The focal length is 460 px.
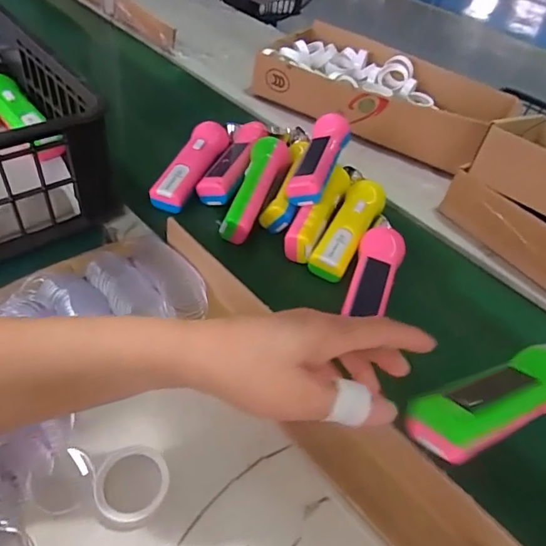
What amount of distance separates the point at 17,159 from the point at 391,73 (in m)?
0.68

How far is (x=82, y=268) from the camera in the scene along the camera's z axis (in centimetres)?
46.1

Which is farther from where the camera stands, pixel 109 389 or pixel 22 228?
pixel 22 228

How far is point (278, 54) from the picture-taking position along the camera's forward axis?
0.79 m

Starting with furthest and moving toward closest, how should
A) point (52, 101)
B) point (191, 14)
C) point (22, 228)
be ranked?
point (191, 14) → point (52, 101) → point (22, 228)

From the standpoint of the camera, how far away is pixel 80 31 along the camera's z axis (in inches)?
44.07

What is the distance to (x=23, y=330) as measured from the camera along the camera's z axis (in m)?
0.24

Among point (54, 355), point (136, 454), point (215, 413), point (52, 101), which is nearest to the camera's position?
point (54, 355)

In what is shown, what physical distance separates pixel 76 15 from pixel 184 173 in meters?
0.78

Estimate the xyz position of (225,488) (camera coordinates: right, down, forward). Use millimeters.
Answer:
(-37, 166, 353)

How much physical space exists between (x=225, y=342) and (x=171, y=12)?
1.20 metres

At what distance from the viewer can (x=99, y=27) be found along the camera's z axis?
3.389ft

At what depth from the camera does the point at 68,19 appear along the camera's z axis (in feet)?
3.70

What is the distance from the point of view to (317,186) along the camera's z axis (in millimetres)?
538

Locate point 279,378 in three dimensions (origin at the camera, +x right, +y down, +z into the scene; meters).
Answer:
(0.003, 0.055, 0.238)

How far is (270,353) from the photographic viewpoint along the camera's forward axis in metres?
0.24

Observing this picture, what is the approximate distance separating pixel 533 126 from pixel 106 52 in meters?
0.80

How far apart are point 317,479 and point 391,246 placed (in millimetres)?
261

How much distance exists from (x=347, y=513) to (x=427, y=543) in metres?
0.06

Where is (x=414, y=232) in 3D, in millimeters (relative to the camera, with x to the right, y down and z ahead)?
(196, -56, 634)

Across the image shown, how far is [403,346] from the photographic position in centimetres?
28.0

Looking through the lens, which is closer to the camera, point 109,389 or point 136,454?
point 109,389

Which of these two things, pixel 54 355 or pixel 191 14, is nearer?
pixel 54 355
